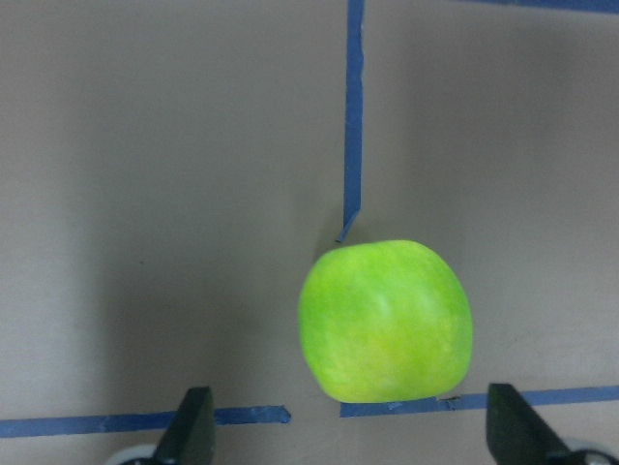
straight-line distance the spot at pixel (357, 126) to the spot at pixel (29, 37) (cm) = 19.3
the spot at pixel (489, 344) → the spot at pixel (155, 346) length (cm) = 21.6
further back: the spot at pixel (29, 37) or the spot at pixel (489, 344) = spot at pixel (489, 344)
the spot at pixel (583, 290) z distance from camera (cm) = 30.8
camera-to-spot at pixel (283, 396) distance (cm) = 28.4
